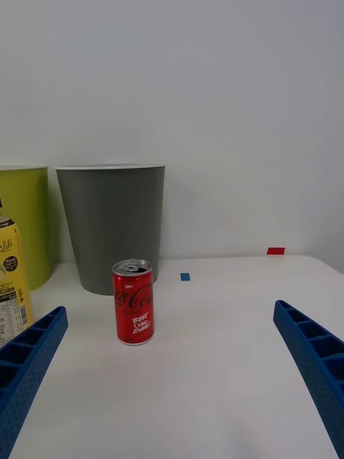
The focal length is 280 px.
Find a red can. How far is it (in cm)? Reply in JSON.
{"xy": [132, 303], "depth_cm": 35.9}
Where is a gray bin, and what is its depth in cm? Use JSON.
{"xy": [111, 222], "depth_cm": 47.0}
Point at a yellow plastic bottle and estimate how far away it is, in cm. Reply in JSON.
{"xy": [11, 290], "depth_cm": 35.9}
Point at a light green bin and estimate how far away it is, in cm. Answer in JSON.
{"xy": [25, 222], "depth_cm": 49.0}
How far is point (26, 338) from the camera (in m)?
0.125
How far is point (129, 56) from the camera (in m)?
0.560
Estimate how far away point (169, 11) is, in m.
0.540
